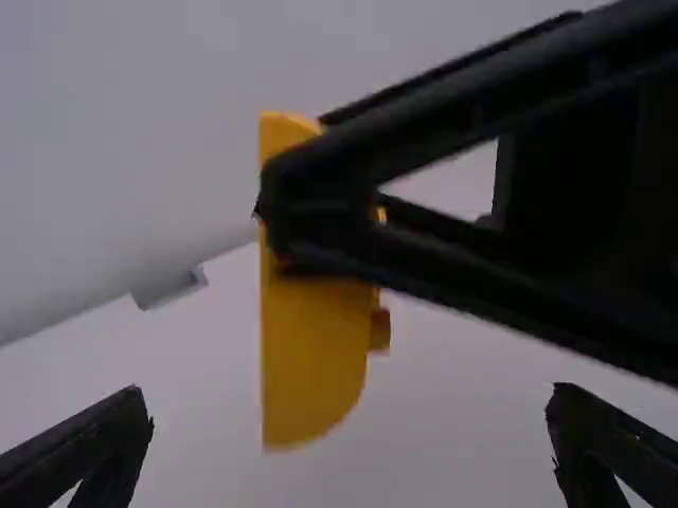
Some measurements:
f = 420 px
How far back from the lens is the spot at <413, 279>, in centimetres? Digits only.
6.5
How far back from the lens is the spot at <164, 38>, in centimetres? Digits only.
31.5
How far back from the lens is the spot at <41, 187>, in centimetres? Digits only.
31.6
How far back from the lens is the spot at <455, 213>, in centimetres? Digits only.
52.8
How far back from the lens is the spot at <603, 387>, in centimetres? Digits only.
35.5
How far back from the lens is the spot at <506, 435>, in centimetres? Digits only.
31.6
